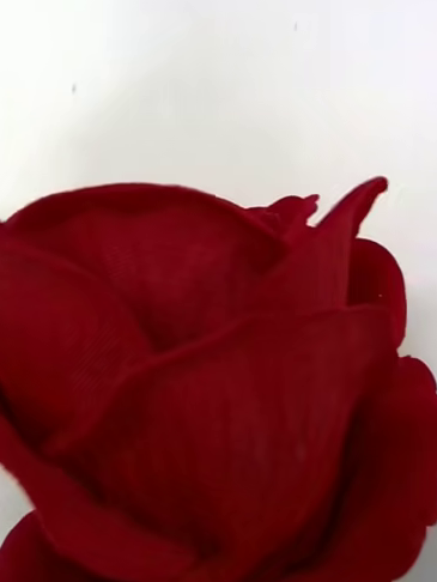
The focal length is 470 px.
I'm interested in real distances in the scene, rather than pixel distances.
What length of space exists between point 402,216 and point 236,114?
0.06 meters

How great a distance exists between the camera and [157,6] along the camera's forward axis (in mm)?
145

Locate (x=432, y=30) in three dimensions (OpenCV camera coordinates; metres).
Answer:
(0.062, -0.076, 0.144)

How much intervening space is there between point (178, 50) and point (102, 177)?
4.5 centimetres

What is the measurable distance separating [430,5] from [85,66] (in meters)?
0.10

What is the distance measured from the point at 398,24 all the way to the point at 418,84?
0.064 feet

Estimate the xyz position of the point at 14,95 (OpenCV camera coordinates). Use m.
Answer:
(-0.061, -0.058, 0.140)

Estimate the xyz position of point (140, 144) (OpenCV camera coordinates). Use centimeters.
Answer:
(-2.3, -4.2, 13.7)

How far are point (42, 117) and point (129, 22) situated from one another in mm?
39

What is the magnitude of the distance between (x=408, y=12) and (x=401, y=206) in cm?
6.0

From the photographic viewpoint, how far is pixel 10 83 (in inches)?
5.53

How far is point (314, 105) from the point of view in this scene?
0.14 meters

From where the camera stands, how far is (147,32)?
0.14 m

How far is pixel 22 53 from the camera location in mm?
142

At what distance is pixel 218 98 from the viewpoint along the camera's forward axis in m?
0.14

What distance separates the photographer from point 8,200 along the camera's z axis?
13.4cm

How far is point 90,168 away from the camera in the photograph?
0.14 metres

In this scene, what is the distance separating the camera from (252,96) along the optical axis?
140 mm
